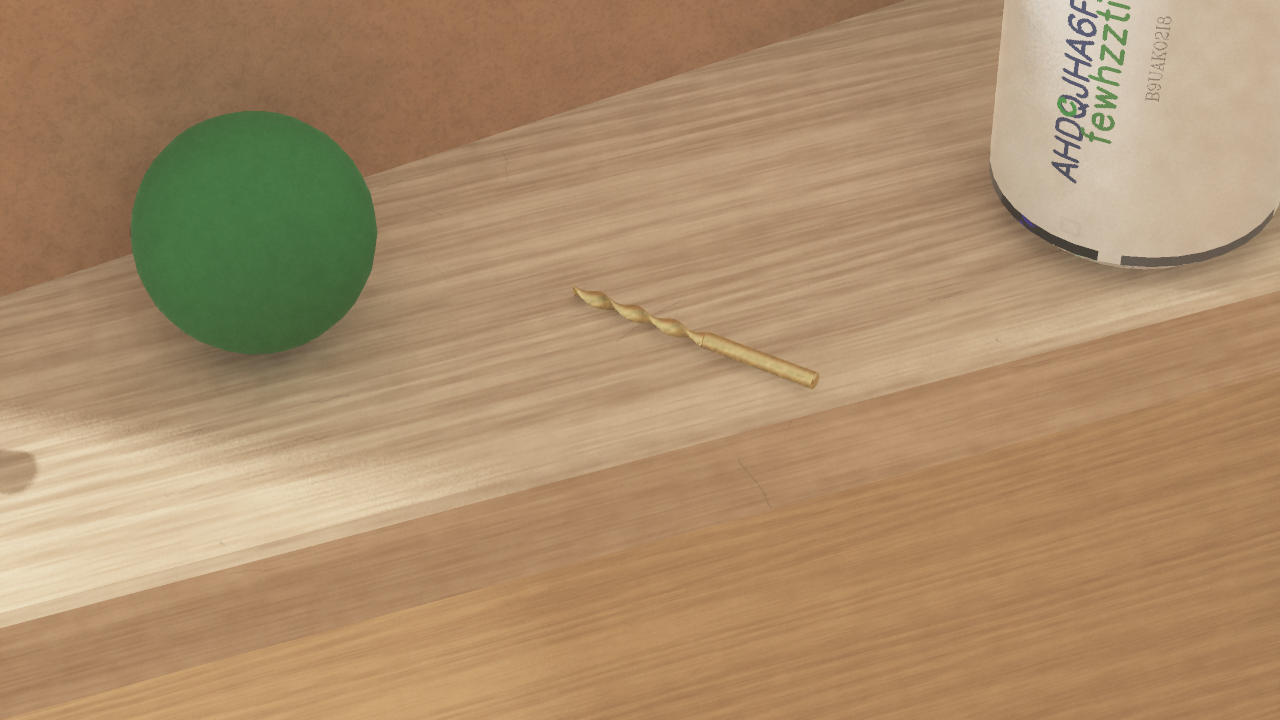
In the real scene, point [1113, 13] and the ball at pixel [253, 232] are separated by 17.5 cm, point to point.
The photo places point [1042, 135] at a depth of 48.5 cm.
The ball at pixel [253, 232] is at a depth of 45.7 cm.
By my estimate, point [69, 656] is 45.3 cm from the camera.
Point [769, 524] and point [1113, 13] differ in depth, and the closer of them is point [1113, 13].
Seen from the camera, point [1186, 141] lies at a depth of 47.1 cm.
